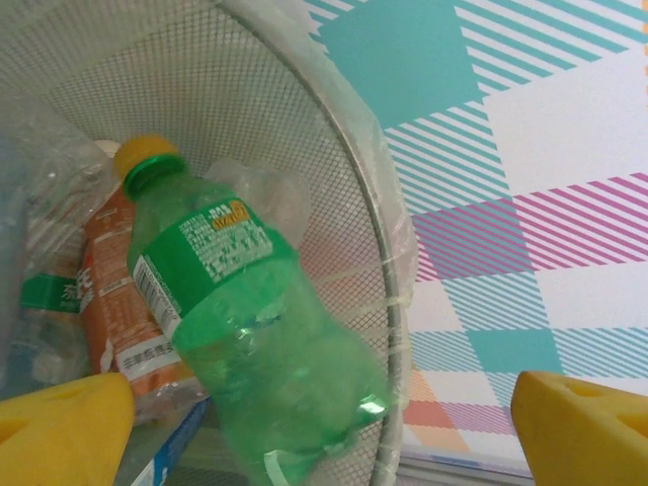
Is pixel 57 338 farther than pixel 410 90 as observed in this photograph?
No

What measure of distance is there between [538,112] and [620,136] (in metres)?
0.054

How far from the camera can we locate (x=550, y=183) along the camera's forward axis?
0.974 ft

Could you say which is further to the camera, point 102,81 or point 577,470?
point 102,81

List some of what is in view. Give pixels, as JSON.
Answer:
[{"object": "green bottle", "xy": [253, 334]}]

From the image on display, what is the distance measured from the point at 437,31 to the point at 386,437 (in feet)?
0.809

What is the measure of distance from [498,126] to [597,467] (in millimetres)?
258

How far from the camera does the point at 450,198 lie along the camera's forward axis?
336 millimetres

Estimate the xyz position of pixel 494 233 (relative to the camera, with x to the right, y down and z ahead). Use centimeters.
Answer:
(15.4, -1.0, 34.6)

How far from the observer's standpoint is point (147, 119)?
216mm

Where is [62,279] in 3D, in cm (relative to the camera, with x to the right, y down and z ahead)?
(-14.1, 2.0, 21.7)

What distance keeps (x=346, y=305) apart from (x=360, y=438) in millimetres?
79

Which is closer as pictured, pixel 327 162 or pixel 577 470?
pixel 577 470

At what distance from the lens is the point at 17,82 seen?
156 millimetres

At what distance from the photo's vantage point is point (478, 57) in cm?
25.4

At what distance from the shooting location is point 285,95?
206mm

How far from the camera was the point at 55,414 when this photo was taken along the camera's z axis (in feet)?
0.229

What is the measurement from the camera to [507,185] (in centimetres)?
31.0
